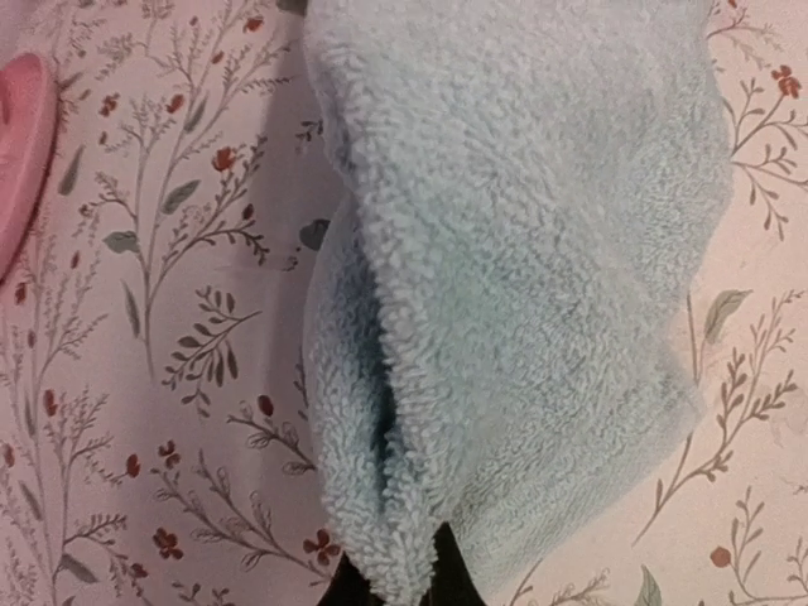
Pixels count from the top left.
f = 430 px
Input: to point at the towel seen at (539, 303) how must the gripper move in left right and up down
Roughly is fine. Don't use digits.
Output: right thirty-nine millimetres; up thirty-five millimetres
